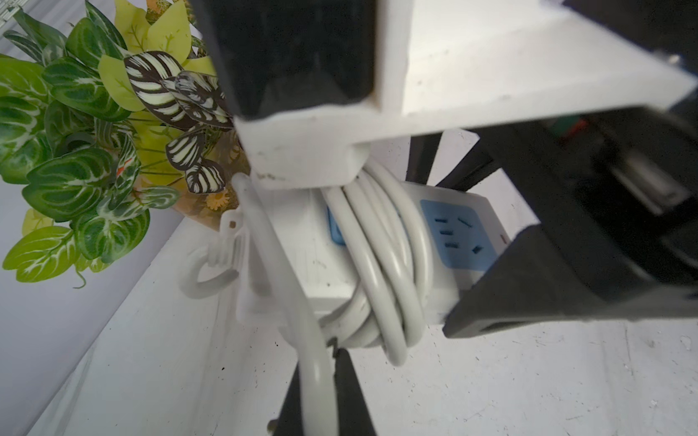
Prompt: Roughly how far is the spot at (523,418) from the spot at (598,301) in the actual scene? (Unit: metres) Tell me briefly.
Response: It's about 0.267 m.

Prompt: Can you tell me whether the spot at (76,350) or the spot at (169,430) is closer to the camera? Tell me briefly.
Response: The nearer one is the spot at (169,430).

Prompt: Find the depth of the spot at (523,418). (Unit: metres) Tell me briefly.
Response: Looks like 0.266 m.

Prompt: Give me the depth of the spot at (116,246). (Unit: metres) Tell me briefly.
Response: Maybe 0.211 m.

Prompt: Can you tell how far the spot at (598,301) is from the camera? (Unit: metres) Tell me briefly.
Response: Approximately 0.065 m.

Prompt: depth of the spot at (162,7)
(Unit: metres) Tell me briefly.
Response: It's 0.257 m away.

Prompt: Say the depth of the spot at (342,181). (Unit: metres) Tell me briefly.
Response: Roughly 0.071 m.

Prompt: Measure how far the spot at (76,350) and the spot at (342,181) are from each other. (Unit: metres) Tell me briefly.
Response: Close to 0.619 m.

